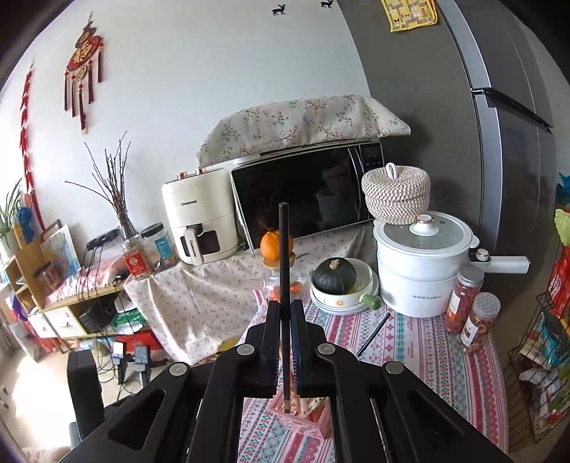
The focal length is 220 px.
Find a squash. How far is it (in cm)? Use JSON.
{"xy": [335, 274], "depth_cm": 48.3}
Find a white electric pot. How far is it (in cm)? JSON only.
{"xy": [420, 256], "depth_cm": 33.9}
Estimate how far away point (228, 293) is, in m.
0.742
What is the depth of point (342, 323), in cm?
47.3
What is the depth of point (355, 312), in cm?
47.4
